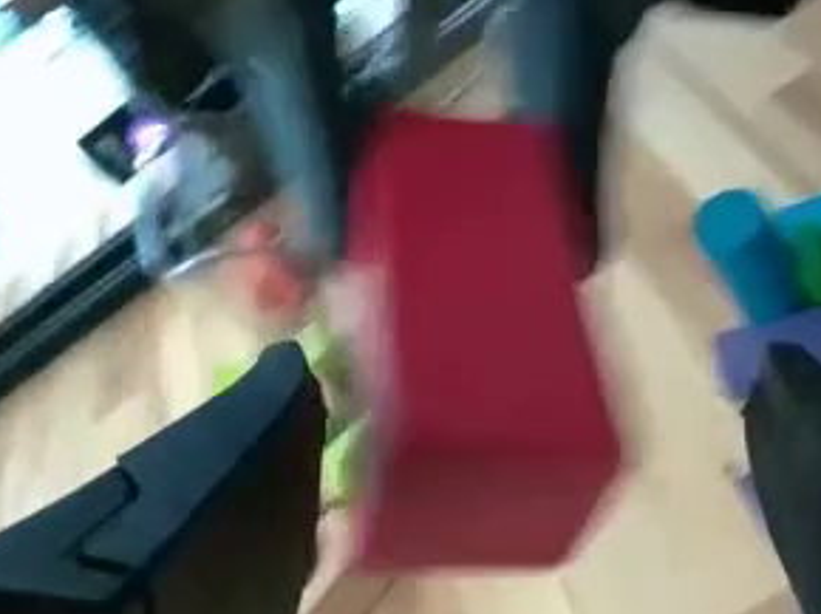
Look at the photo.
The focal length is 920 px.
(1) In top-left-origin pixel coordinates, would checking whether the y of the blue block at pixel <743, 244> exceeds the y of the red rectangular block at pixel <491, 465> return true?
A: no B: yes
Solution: A: no
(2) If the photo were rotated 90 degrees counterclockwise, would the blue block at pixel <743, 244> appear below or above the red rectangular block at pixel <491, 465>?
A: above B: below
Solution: A: above
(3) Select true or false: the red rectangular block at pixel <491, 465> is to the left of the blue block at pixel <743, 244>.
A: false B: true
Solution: B: true
